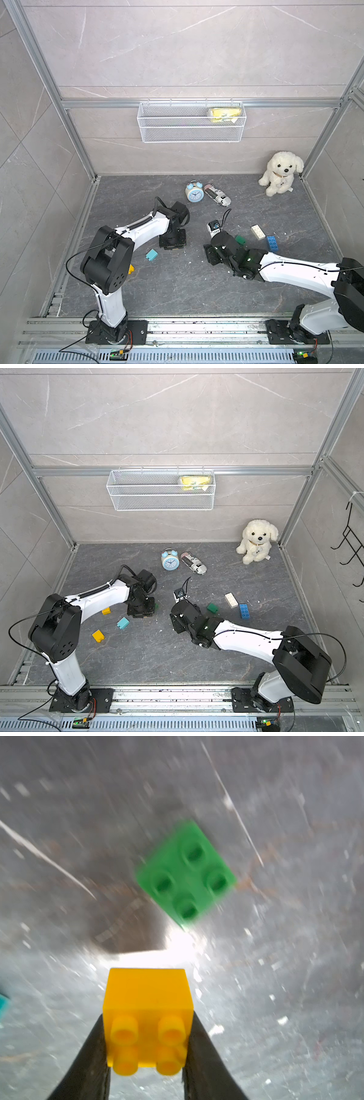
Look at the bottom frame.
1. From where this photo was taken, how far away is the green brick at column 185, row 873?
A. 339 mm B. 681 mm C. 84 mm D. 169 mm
C
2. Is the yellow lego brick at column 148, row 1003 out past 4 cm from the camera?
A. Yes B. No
A
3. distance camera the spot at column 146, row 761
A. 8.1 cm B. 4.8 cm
A
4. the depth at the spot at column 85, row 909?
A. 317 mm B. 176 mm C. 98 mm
C
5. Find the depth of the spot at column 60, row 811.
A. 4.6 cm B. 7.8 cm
B
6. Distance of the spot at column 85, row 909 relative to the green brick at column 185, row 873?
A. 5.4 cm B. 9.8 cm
A
